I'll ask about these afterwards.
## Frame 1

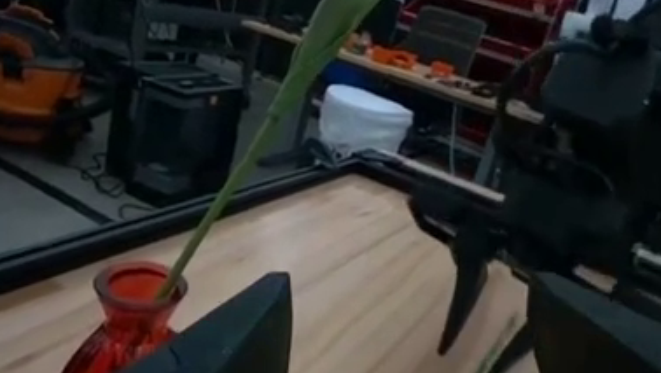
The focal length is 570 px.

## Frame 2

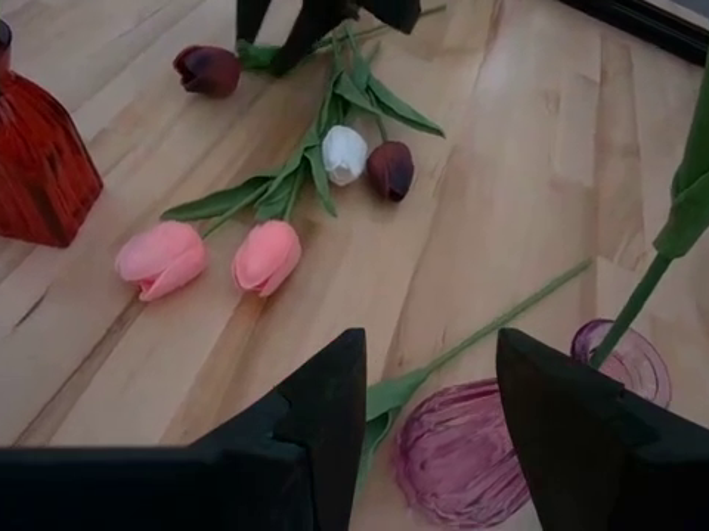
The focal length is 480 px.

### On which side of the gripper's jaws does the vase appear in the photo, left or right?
Left

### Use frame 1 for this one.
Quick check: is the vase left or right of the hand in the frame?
Left

